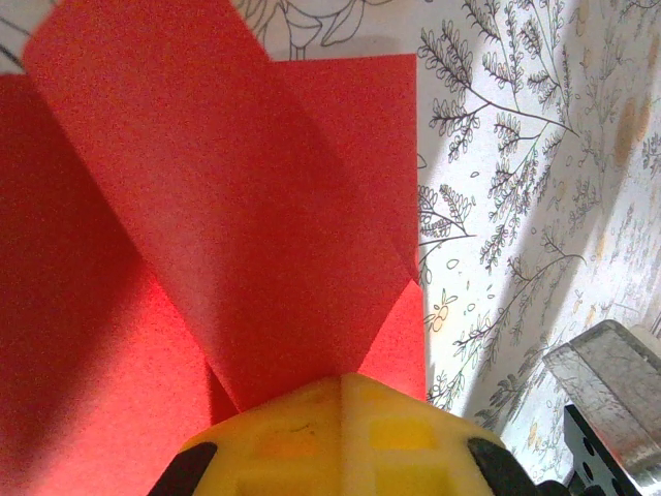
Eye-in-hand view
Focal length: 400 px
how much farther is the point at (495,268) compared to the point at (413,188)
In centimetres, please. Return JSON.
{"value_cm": 4.6}
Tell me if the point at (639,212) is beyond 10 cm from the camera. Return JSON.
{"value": true}
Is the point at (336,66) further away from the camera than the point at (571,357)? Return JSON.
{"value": false}
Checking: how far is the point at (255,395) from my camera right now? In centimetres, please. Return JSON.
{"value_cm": 7.6}
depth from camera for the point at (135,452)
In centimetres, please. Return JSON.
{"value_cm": 6.5}
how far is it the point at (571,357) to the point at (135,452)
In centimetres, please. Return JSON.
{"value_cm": 10.8}
